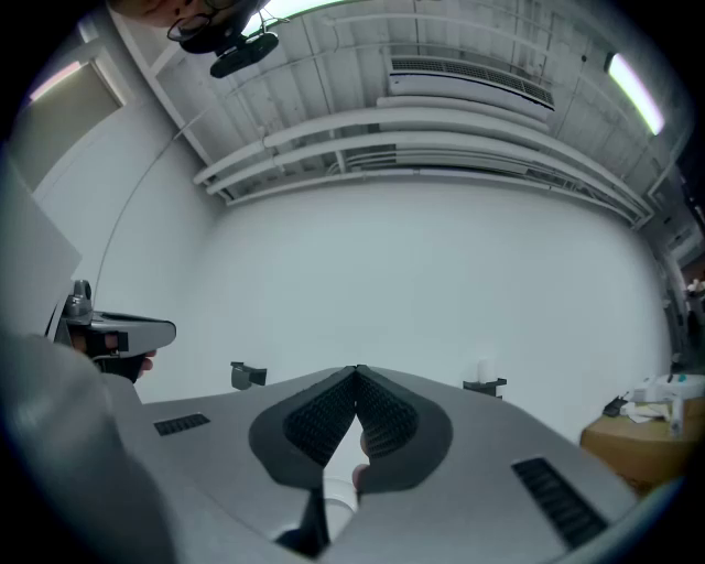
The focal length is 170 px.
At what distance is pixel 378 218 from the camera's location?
106.5 cm

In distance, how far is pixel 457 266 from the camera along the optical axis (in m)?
0.844

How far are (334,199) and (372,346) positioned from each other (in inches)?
43.12

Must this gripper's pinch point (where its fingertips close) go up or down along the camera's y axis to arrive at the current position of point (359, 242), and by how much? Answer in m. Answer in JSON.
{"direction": "up", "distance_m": 0.303}

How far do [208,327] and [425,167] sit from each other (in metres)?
2.052

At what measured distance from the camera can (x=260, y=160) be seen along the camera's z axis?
1.256 meters

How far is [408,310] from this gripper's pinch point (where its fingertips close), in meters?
0.742

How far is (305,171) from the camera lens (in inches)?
58.30

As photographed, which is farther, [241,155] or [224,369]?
[241,155]

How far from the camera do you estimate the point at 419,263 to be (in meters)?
0.887

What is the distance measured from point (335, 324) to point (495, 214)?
1.328 meters

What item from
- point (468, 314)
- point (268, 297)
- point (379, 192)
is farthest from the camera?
point (379, 192)

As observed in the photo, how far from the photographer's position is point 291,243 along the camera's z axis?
1097 mm

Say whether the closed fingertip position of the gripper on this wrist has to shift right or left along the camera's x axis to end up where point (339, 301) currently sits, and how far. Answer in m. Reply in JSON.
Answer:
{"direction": "left", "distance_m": 0.081}

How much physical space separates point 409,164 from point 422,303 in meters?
1.160

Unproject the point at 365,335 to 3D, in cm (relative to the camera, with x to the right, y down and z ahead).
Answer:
(4.3, 25.2, 77.9)

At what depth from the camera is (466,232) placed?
92.0 cm

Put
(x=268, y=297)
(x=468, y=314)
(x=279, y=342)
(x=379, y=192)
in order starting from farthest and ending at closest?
(x=379, y=192) → (x=268, y=297) → (x=279, y=342) → (x=468, y=314)

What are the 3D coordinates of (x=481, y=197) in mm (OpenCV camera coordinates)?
(979, -668, 1026)

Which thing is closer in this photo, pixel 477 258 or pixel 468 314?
pixel 468 314

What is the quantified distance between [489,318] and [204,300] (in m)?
1.909

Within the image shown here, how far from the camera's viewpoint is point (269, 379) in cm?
74.8

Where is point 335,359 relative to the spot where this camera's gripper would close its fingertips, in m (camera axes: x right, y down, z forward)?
(-0.094, 0.314, 0.645)

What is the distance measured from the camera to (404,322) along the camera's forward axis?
0.774m

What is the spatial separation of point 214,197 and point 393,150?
1.854 metres

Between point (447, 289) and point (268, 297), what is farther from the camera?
point (268, 297)

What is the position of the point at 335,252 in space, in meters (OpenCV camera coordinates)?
(-0.129, -0.188, 1.004)
